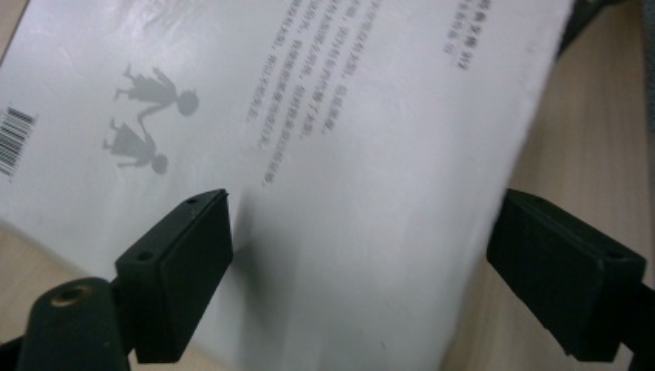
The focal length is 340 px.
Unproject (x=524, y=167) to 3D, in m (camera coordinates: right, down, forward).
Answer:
(0.087, -0.008, 0.148)

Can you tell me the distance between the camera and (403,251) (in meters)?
0.08

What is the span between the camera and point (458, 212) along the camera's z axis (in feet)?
0.26

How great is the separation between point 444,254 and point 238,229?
2.29 inches

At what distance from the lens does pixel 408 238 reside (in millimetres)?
80

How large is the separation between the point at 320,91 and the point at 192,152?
0.172 ft

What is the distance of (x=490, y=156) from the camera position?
8.4 centimetres

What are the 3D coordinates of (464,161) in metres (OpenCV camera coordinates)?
(0.035, -0.006, 0.086)

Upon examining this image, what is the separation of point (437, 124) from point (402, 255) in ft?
0.12

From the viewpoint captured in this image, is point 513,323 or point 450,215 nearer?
point 450,215

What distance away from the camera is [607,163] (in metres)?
0.14

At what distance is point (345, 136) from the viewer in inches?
3.90

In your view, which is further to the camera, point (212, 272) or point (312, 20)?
point (312, 20)

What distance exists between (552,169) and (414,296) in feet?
0.35

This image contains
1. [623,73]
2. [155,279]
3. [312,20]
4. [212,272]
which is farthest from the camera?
[623,73]

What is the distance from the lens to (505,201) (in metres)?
0.08

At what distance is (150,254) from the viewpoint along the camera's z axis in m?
0.06
